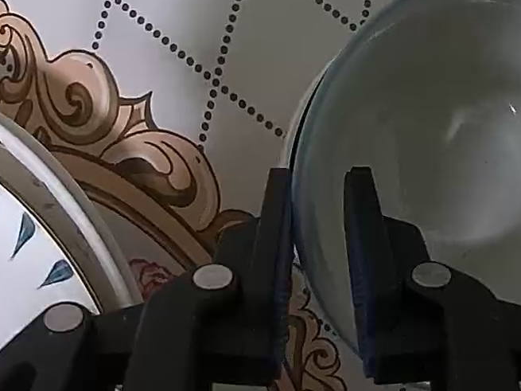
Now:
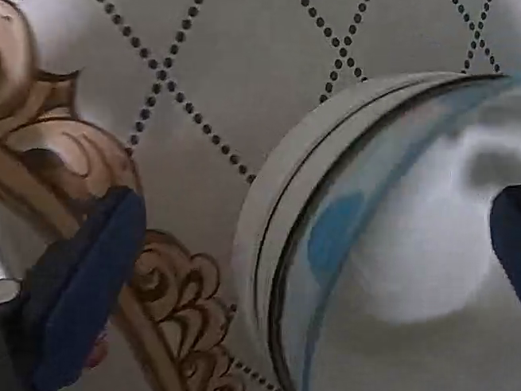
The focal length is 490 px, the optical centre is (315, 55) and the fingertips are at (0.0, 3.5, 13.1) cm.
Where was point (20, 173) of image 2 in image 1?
[116, 180]
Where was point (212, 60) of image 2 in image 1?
[253, 62]
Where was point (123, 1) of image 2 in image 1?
[174, 33]
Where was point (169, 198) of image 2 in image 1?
[237, 179]
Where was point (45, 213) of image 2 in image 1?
[137, 207]
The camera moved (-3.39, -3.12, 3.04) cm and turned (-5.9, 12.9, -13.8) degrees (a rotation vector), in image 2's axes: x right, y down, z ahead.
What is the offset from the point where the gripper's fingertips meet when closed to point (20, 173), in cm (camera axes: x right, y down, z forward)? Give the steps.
Same point in image 1: (116, 180)
Lens distortion: too large to triangulate
Estimated depth ≈ 13.9 cm
Right of the camera ≈ -9.9 cm
Down from the camera ≈ 4.0 cm
From the fingertips = (right, down, depth) − fingertips = (-9.9, 4.0, 13.9) − (0.0, 3.5, 13.1) = (-9.9, 0.5, 0.8) cm
Between the fingers? no
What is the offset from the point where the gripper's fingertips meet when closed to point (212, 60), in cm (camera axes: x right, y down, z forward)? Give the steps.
Same point in image 1: (253, 62)
Lens distortion: small
Without the rotation = (253, 62) rotated by (5.9, -12.9, 13.8) degrees = (142, -19)
Disparity in y = -19 − 60 = -79 px
Pixels from centre = -19 − 55 = -74 px
Depth = (focal length × move down − pixels from centre × move ahead) / disparity = (490 × (-3.12) − (-74) × 3.04) / (-79) = (-1528.8 − (-224.96)) / (-79) = -1303.84 / (-79) = 16.5 cm
Right of the camera = (x − centre x) × depth / focal length = (212 − 315) × 16.5 / 490 = -3.5 cm
Down from the camera = (y − centre y) × depth / focal length = (60 − 55) × 16.5 / 490 = 0.2 cm
From the fingertips = (right, down, depth) − fingertips = (-3.5, 0.2, 16.5) − (0.0, 3.5, 13.1) = (-3.5, -3.3, 3.4) cm
Between the fingers? no
